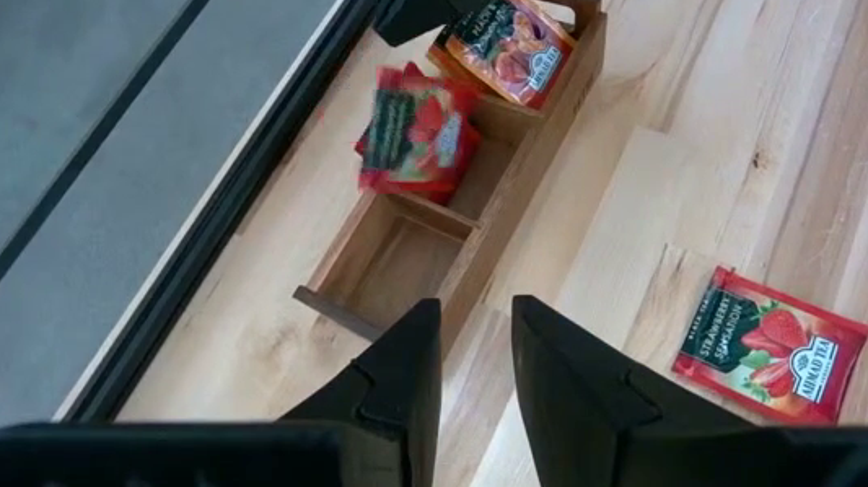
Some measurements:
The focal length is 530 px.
If the red tea sachet near (502, 49) and the red strawberry sachet near (771, 350) are sorted by x with reverse=True, which ends up last, the red strawberry sachet near (771, 350) or the red tea sachet near (502, 49)? Return JSON. Answer: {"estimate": "the red tea sachet"}
If the image were flipped only top to bottom, which side of the red tea sachet near (502, 49) would the red strawberry sachet near (771, 350) be on, left or right? Return JSON. Answer: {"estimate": "right"}
